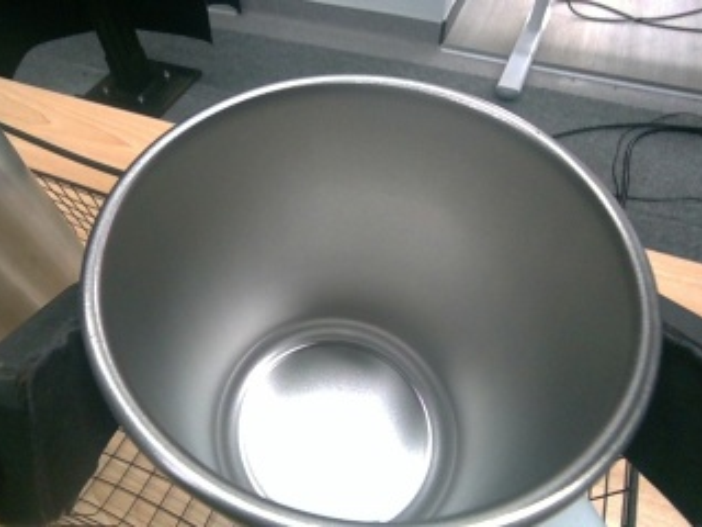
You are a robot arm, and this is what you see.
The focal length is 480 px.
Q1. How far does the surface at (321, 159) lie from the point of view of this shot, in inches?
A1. about 3.8 in

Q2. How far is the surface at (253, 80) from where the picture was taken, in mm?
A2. about 1515 mm

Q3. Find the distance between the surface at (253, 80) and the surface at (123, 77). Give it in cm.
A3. about 39.6 cm

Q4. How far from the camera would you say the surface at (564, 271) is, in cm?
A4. about 8.6 cm

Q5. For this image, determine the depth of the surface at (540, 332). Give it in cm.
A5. about 9.0 cm

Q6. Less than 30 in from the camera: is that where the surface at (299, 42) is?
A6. nope

